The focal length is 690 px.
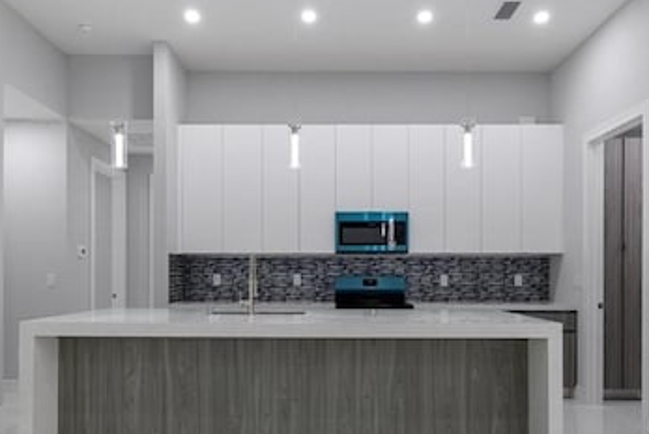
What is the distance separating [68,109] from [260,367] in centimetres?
371

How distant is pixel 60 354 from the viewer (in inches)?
138

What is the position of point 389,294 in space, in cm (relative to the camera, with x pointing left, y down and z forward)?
(-57, 68, 598)

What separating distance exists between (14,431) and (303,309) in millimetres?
2413

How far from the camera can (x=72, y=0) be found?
506cm

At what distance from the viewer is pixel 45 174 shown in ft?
20.3

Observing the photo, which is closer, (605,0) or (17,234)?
(605,0)

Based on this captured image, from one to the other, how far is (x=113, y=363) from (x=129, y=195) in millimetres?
4641

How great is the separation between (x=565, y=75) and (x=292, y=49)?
7.86 ft

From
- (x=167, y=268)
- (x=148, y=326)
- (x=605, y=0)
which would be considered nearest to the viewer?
(x=148, y=326)

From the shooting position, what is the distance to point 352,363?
11.6 ft

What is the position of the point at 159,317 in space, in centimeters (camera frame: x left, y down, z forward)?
(83, 51, 349)

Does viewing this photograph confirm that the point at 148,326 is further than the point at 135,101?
No

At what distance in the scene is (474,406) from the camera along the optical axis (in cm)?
352

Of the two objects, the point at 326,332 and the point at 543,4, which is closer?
the point at 326,332

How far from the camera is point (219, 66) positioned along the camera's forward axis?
645 cm

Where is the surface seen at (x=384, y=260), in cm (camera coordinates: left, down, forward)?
(-56, 42, 647)

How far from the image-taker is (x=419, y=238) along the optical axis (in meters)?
6.13

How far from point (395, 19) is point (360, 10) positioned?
322mm

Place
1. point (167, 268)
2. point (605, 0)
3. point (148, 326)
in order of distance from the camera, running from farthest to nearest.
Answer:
point (167, 268)
point (605, 0)
point (148, 326)

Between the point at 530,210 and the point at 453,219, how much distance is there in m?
0.70

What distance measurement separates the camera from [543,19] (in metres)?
5.33

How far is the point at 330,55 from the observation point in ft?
20.1
